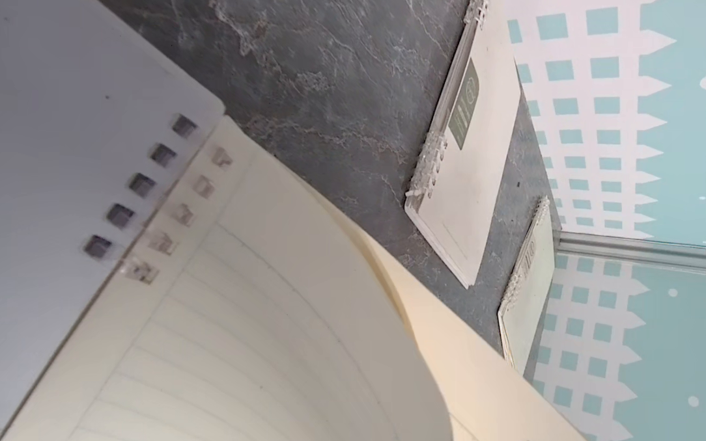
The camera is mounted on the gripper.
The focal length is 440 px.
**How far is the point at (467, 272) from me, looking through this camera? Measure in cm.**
38.5 cm or so.

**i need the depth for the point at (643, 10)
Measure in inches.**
It's 14.9 in away.

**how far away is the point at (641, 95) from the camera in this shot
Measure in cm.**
46.0 cm.

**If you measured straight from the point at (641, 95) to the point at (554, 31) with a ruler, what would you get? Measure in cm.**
My estimate is 13.2 cm.

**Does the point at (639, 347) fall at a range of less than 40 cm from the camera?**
No.

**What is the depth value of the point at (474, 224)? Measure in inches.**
Roughly 15.1 in.

